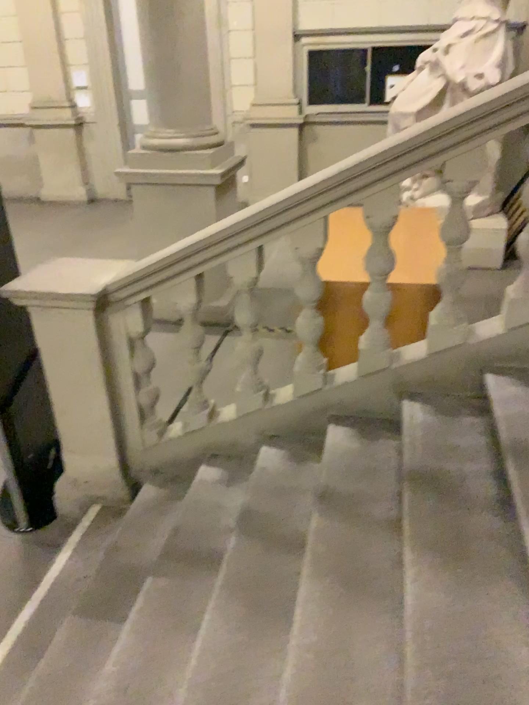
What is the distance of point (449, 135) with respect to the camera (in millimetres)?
1970

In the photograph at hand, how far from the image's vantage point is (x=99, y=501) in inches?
116

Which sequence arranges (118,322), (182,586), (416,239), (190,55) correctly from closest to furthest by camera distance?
1. (182,586)
2. (118,322)
3. (416,239)
4. (190,55)

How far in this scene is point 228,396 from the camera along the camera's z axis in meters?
2.72

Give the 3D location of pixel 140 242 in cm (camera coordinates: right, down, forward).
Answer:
(-101, -84, 483)

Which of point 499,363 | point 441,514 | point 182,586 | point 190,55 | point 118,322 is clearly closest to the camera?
point 441,514

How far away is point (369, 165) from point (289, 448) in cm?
125

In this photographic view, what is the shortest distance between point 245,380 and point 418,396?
0.78 m

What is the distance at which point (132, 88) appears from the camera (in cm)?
464

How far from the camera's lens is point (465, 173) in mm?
2047

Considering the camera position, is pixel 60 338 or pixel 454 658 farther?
pixel 60 338

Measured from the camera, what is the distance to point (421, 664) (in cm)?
136

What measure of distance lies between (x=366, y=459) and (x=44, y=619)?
4.69 feet

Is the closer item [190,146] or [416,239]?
[416,239]

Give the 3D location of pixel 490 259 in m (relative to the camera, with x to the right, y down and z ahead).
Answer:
(0.86, -0.33, 2.23)

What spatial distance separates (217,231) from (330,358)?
728 mm

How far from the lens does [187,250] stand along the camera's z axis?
236cm

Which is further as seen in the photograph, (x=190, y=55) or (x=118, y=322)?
(x=190, y=55)

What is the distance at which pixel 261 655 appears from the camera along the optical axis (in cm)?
169

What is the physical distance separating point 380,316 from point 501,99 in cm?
89

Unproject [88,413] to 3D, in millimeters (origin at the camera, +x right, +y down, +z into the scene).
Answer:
(-835, 326, 2801)

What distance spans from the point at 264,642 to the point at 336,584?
0.27 metres

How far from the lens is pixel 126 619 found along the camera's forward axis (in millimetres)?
2064
